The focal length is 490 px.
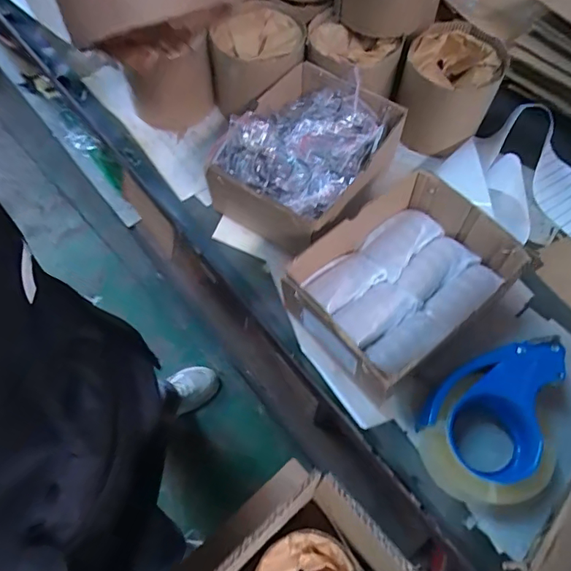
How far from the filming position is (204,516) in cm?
108.9

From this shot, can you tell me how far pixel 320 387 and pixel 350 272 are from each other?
126mm

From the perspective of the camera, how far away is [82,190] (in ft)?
4.879

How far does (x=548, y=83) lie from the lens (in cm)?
65.5

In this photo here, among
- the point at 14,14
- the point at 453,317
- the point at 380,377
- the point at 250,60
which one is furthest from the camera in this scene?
the point at 14,14

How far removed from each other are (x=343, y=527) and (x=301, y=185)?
1.242ft

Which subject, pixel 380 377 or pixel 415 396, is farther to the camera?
pixel 415 396

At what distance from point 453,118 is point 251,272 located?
1.083ft

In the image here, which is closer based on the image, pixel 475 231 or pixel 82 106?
pixel 475 231

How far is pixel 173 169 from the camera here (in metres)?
0.650

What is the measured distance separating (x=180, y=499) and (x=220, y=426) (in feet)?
0.656

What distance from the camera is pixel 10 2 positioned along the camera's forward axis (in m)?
0.778

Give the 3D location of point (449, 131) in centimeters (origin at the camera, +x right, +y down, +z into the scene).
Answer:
(22.1, -20.8, 65.8)

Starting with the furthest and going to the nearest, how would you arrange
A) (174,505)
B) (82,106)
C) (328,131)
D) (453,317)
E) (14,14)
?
(174,505) → (14,14) → (82,106) → (328,131) → (453,317)

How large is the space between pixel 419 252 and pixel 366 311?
3.77 inches

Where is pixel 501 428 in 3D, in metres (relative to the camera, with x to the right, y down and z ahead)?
(0.208, 0.137, 0.469)

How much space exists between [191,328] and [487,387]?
39.85 inches

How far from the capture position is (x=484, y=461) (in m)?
0.461

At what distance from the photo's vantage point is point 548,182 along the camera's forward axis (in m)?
0.612

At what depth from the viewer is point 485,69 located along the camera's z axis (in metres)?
0.594

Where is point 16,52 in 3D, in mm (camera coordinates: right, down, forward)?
(-617, -535, 1118)

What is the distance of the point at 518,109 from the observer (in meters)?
0.603
